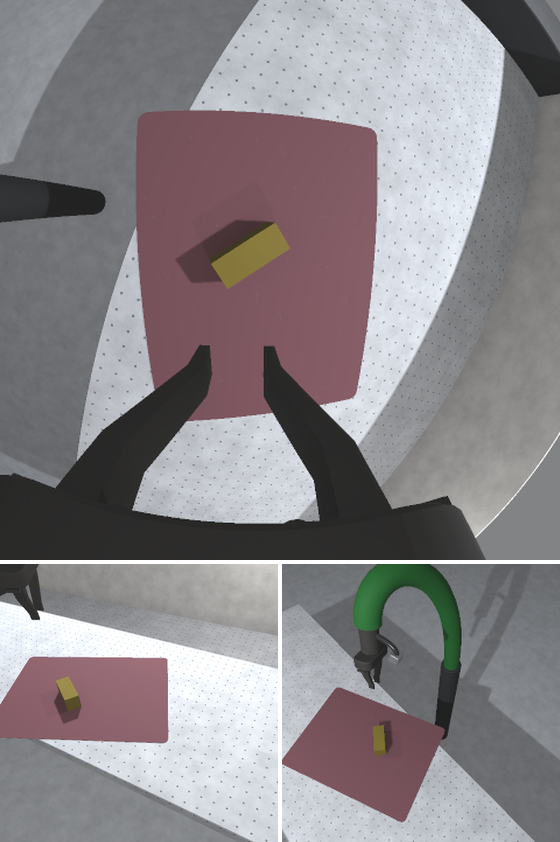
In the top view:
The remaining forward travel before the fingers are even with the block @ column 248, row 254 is 256 millimetres.
